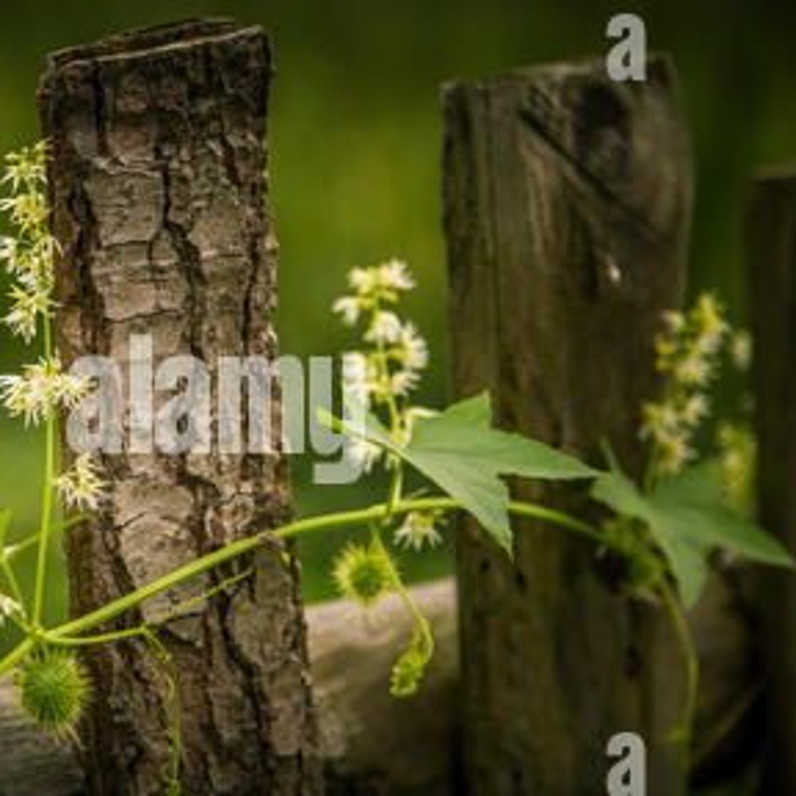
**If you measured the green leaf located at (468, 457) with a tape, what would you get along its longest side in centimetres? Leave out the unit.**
9.7

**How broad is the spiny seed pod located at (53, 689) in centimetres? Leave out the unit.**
2.2

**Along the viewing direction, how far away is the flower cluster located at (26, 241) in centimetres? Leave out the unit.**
45.6

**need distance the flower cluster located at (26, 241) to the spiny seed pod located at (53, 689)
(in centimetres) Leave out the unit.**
14.8

